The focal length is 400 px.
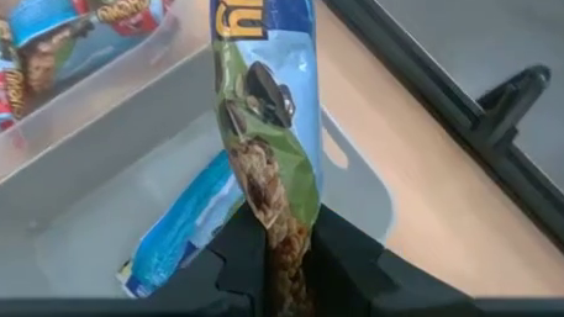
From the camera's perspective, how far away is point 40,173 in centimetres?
19.8

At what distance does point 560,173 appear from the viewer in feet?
1.070

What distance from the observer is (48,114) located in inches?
9.70

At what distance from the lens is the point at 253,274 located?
0.064 metres

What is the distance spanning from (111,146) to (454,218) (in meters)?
0.237

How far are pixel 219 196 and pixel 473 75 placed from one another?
0.232 m

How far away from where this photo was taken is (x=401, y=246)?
0.931 ft

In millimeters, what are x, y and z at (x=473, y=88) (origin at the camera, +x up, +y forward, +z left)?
(57, 332, -152)

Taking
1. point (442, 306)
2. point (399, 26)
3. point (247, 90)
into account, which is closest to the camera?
point (442, 306)

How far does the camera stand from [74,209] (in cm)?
25.4

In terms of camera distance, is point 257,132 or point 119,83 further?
point 119,83

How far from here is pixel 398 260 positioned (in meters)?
0.072

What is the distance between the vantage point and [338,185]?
242 mm

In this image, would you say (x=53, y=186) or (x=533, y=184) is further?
(x=533, y=184)

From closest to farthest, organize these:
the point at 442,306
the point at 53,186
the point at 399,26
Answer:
1. the point at 442,306
2. the point at 53,186
3. the point at 399,26

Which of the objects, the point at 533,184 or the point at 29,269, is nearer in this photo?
the point at 29,269

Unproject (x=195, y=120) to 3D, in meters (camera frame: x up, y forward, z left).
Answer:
(0.027, 0.274, 0.061)

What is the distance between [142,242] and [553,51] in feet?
1.215

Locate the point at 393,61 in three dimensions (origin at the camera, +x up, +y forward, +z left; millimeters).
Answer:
(75, 312, -84)

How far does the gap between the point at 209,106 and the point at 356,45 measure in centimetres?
12.8

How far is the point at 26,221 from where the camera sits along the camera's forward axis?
229mm

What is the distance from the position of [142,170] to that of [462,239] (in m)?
0.227
